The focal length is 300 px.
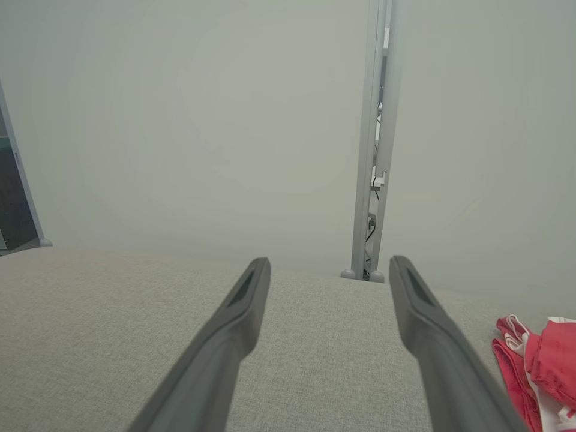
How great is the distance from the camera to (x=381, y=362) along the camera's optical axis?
0.268m

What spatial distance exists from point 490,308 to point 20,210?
70.77 inches

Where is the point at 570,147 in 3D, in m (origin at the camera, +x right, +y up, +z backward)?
(0.576, 0.144, -0.536)

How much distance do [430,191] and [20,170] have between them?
109.9cm

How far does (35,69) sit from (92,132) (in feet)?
0.655

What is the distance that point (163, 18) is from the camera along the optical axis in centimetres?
72.7

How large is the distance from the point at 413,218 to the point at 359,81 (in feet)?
1.083

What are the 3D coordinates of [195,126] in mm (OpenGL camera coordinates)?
(-222, 217, -771)

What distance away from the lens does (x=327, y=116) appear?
0.686 metres

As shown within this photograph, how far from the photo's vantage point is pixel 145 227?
34.38 inches

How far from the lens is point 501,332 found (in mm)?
297

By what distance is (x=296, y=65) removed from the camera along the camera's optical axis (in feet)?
2.230

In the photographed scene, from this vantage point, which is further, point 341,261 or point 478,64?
point 341,261

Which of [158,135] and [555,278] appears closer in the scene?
[555,278]

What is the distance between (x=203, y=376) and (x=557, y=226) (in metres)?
0.791

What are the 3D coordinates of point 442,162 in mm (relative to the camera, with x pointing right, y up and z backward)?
(343, 121, -631)

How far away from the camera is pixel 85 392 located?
0.263 meters

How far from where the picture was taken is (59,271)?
1.760 feet

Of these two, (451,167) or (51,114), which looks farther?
(51,114)

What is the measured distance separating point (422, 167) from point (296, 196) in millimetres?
303

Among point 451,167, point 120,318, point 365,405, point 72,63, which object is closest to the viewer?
point 365,405

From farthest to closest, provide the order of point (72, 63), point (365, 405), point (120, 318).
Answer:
1. point (72, 63)
2. point (120, 318)
3. point (365, 405)

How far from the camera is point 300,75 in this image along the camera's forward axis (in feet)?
2.240
